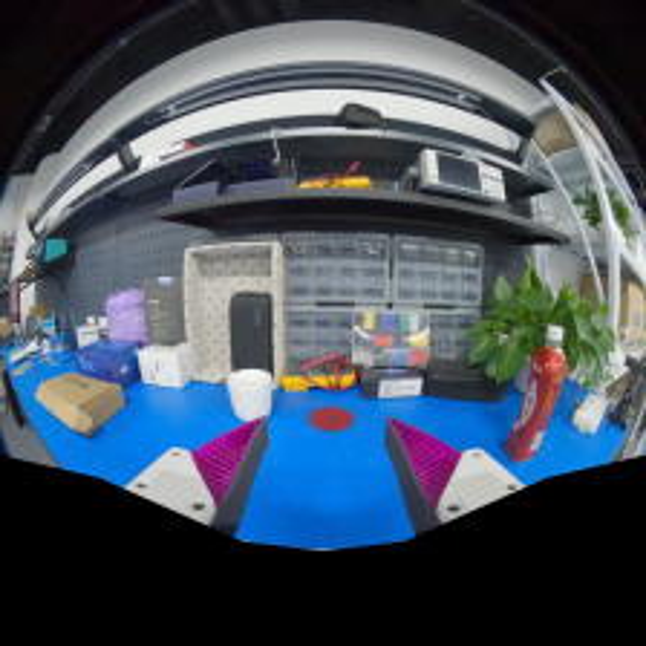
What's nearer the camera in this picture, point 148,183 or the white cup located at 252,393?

the white cup located at 252,393

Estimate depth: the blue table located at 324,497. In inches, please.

around 10.5 inches

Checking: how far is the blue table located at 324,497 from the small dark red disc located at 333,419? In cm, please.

around 20.1 centimeters

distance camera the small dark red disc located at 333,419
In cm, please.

around 46.3 centimeters

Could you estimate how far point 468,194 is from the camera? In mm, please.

around 437 millimeters

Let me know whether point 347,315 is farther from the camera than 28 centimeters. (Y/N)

Y

